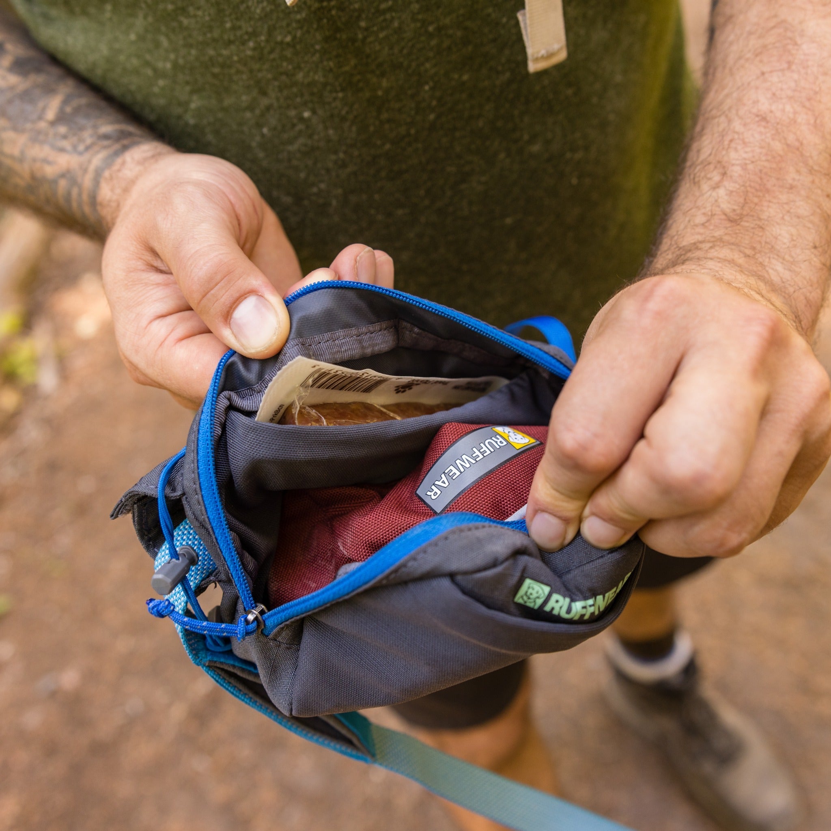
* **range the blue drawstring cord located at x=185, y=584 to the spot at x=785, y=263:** 29.6 cm
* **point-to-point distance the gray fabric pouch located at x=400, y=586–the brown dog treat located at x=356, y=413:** 10.0 cm
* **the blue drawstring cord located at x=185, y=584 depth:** 40.8 cm
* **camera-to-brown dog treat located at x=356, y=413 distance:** 45.2 cm
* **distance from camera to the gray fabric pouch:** 38.3 cm
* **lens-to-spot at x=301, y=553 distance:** 43.3 cm
